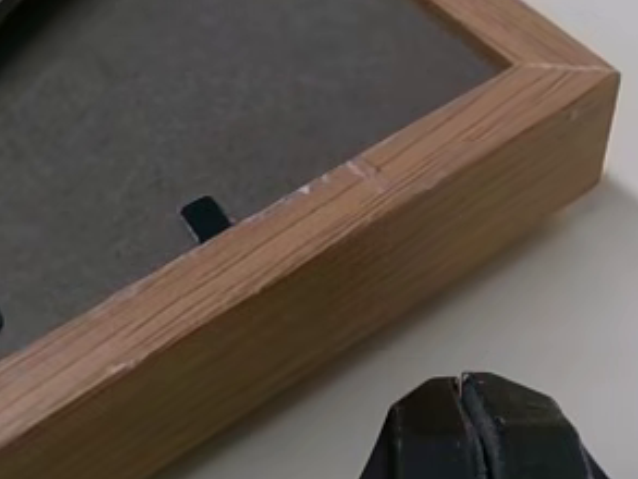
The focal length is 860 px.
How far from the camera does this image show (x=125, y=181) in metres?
0.118

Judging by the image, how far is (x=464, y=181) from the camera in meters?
0.104

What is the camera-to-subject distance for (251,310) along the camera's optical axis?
0.315ft

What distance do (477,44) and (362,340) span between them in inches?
1.75

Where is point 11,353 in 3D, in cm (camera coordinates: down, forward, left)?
(1.3, 9.7, 3.4)

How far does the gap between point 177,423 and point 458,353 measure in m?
0.040

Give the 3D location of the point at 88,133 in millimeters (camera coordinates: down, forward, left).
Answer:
(-15, 126, 33)

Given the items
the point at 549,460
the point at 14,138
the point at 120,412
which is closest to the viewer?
the point at 549,460

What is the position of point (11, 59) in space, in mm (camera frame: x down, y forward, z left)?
(-28, 139, 48)

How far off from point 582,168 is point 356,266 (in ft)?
0.136

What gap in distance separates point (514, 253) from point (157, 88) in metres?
0.058

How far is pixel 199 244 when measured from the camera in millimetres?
108

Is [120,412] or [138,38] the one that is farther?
[138,38]

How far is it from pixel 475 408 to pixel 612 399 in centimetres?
3.6

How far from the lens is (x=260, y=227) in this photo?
0.102 metres

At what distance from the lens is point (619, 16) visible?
0.155m

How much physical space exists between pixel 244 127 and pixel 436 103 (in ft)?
0.087

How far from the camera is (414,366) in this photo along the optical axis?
117 millimetres

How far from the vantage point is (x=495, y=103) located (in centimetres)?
11.0

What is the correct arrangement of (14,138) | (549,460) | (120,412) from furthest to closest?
(14,138) > (120,412) > (549,460)

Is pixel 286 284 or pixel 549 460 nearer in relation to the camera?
pixel 549 460

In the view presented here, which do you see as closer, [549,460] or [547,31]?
[549,460]

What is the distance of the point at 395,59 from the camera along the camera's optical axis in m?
0.125
